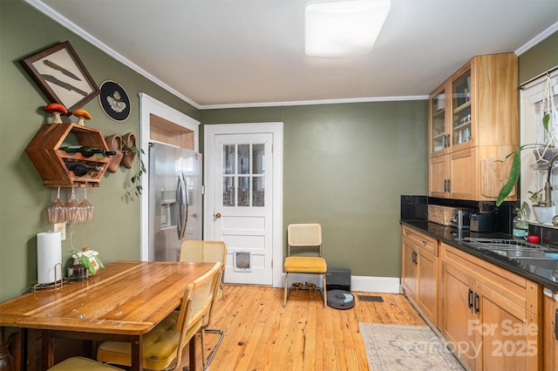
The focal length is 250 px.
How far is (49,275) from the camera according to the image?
1.47m

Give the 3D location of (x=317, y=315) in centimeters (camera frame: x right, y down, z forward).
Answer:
(41, 138, 262)

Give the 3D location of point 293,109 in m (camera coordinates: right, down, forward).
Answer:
(0.20, -1.04, 3.37)

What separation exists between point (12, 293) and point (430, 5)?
2.99 meters

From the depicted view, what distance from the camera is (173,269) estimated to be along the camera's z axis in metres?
1.87

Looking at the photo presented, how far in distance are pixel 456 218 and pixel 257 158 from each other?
7.88ft

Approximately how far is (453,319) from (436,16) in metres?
2.19

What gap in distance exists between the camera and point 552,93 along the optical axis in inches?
69.6

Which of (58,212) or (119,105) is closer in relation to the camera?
(58,212)

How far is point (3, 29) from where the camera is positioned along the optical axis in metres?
1.36

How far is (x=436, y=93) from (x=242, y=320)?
3.29 m

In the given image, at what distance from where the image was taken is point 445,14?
1.62 metres

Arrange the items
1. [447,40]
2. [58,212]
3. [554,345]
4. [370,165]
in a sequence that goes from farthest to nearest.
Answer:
[370,165]
[447,40]
[58,212]
[554,345]

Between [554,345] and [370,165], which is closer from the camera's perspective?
[554,345]

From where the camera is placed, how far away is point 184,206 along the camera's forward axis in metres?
2.84

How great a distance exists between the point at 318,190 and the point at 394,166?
3.33ft

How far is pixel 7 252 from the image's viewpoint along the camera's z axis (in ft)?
4.47

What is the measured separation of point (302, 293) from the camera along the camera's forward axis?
10.4ft

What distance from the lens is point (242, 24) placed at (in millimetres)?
1732

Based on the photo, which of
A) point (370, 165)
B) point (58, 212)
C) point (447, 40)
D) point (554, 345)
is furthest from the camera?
point (370, 165)

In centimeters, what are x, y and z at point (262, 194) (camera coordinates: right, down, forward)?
(-22, 13, 341)

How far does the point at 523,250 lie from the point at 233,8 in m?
2.59
